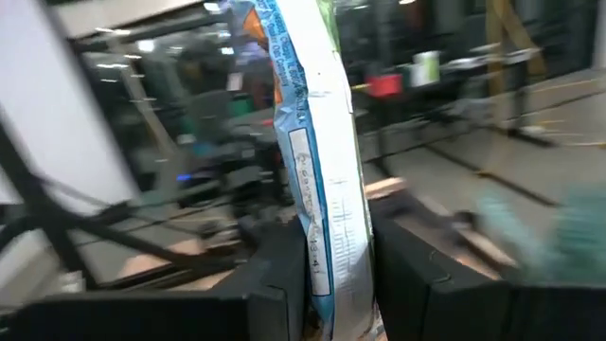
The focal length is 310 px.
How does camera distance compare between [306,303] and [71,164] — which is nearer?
[306,303]

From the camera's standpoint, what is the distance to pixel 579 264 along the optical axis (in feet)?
0.85

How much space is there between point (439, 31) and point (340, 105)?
151.68 inches

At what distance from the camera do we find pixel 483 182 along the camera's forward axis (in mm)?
2331

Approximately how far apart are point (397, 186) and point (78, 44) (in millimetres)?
3578

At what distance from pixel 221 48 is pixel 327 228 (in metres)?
3.65

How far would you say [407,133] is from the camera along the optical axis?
12.368ft

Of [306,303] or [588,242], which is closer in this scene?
[306,303]

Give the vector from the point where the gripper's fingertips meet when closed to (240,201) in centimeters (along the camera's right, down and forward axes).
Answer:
(-12.2, 3.0, 39.8)

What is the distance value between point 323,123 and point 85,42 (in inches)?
153.22

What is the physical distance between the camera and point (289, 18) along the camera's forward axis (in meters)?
0.08

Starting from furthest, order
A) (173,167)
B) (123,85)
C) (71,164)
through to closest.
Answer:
(123,85) > (71,164) > (173,167)

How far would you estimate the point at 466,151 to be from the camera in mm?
2921

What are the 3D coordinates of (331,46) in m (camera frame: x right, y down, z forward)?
(0.006, -0.034, 0.082)

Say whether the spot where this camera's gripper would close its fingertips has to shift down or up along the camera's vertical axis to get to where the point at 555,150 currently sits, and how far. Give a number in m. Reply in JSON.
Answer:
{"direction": "up", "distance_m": 0.202}

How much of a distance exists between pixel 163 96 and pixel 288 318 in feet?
12.36

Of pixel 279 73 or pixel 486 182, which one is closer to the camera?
pixel 279 73

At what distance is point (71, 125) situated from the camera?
9.487 feet

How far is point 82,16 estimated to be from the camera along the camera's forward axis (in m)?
2.85

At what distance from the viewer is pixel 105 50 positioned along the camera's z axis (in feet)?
10.13

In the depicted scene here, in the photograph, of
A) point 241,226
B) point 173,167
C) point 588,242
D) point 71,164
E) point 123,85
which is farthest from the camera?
point 123,85

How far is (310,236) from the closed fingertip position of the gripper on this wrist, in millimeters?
28

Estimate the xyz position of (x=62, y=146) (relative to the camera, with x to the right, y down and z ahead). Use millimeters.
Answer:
(-2280, -239, 2812)

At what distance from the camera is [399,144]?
3501 millimetres

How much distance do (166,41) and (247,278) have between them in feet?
12.30

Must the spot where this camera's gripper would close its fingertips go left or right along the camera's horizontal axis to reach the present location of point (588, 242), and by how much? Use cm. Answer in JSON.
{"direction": "right", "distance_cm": 24.4}

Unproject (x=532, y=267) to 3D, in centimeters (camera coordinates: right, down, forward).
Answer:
(21.5, 9.1, 29.0)
